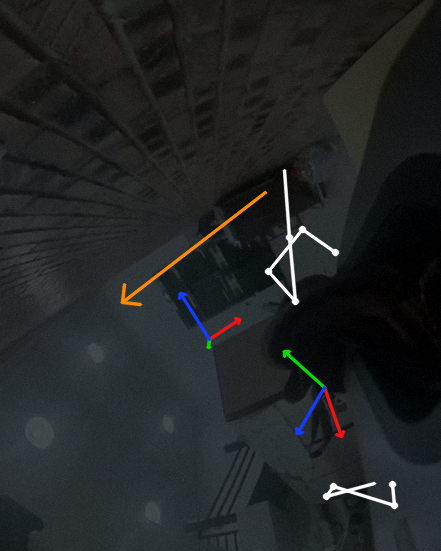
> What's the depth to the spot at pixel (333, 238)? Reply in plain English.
From the viewpoint of this photo, the spot at pixel (333, 238) is 2.48 m away.
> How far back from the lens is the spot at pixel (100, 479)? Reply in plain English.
Measured from the camera, the spot at pixel (100, 479) is 3.05 m away.
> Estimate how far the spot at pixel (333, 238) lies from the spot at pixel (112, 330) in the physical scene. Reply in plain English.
The distance from the spot at pixel (112, 330) to the spot at pixel (333, 238) is 5.63 m.
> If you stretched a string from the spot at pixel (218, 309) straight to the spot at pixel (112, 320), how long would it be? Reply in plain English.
As the crow flies, the spot at pixel (218, 309) to the spot at pixel (112, 320) is 2.91 m.
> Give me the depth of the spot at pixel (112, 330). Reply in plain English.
In this image, the depth of the spot at pixel (112, 330) is roughly 5.60 m.
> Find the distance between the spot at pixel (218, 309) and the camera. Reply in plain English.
In this image, the depth of the spot at pixel (218, 309) is roughly 5.82 m.
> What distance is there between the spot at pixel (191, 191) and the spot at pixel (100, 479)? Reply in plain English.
The 3D distance between the spot at pixel (191, 191) and the spot at pixel (100, 479) comes to 5.36 m.
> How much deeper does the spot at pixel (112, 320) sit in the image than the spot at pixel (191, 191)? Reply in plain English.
The depth of the spot at pixel (112, 320) exceeds that of the spot at pixel (191, 191) by 4.40 m.
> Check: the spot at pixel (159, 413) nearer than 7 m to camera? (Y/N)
Y
